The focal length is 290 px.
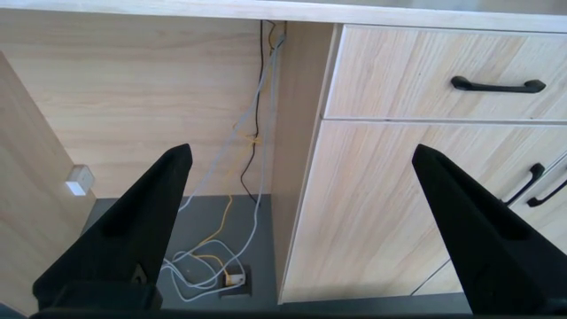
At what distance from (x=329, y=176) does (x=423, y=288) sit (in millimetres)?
633

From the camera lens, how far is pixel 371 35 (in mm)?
312

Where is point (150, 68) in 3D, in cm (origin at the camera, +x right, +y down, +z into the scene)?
(-38.0, -30.1, 86.6)

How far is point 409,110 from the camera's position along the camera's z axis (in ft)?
1.277

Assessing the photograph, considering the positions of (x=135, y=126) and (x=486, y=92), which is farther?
(x=135, y=126)

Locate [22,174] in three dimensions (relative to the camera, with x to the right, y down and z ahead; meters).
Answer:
(-0.745, -0.002, 0.876)

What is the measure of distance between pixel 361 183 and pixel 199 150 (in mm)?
750

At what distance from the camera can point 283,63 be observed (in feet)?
2.450

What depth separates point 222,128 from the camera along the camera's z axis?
3.404 feet

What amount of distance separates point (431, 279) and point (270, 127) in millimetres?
667

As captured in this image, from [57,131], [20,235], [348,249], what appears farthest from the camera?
[57,131]

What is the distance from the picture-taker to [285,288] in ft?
2.768

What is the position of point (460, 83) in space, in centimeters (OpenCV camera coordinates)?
(20.8, -10.5, 35.3)

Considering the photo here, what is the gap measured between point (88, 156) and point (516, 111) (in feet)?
4.010

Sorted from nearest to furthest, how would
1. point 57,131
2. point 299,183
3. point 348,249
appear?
point 299,183, point 348,249, point 57,131

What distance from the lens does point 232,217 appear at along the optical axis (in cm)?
122.8

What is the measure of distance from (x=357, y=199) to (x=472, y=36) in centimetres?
29.9

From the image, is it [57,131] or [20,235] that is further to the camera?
[57,131]

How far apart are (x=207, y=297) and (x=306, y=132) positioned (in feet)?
2.668

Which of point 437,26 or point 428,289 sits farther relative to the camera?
point 428,289

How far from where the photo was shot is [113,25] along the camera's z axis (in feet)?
2.532

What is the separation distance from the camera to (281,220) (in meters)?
0.867

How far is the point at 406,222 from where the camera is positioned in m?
0.607
